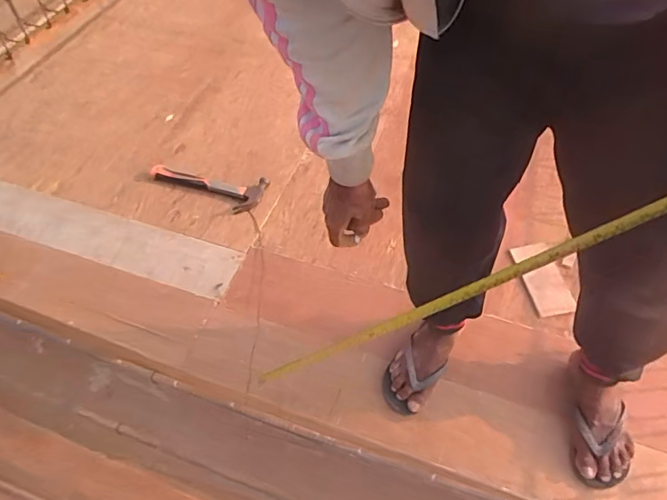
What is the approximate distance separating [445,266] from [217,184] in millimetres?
757

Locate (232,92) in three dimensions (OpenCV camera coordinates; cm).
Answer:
(-32.5, -50.9, 154.7)

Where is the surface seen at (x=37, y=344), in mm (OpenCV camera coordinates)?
(-757, 242, 1225)

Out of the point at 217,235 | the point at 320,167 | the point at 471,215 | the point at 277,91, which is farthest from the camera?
the point at 277,91

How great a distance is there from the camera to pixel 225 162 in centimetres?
136.6

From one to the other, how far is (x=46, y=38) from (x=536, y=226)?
1.875 m

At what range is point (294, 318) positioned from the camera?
1.054 meters

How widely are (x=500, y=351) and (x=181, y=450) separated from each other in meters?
0.712

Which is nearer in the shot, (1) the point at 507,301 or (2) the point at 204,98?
(1) the point at 507,301

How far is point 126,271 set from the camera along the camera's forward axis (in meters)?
1.126

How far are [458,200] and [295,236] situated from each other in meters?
0.545

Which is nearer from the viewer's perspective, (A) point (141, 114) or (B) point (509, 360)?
(B) point (509, 360)

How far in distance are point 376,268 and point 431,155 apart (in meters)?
0.473

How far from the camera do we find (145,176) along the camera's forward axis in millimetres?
1345

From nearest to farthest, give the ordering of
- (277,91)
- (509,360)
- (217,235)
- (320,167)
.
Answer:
(509,360) < (217,235) < (320,167) < (277,91)

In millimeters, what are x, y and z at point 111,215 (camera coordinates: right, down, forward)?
(-577, -89, 1244)

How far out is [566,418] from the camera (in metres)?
0.921

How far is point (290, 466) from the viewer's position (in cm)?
106.5

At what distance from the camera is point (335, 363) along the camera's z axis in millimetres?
1004

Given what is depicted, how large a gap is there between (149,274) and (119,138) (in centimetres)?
56.9

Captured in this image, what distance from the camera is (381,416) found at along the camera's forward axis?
927mm

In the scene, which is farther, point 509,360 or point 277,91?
point 277,91

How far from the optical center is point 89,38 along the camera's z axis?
1.879 meters
